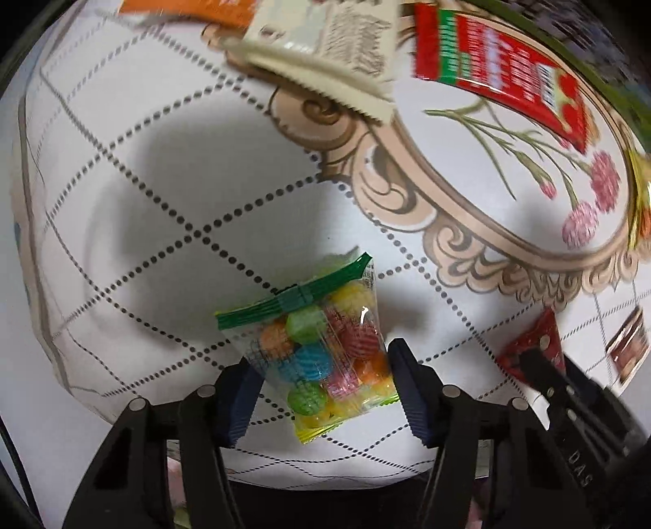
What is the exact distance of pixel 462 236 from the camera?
11.2 cm

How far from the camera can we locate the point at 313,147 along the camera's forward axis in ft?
0.296

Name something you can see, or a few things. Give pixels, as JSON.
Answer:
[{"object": "worktop", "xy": [134, 134]}, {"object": "cream biscuit packet", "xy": [325, 41]}, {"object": "orange packet", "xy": [187, 5]}]

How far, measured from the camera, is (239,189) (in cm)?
9.2

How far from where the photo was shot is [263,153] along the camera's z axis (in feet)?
0.292

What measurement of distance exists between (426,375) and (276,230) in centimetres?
8.3

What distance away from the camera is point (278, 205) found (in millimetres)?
96

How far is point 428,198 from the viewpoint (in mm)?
104

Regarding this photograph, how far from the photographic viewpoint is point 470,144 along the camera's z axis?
9.6cm

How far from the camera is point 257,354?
0.100 m

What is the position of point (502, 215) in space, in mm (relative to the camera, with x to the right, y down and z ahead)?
(97, -30, 109)

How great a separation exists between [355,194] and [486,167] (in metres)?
0.073

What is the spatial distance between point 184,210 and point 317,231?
59 mm

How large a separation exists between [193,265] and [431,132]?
124mm

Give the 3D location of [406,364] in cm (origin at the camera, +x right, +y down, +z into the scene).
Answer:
(3.3, 3.8, 9.3)
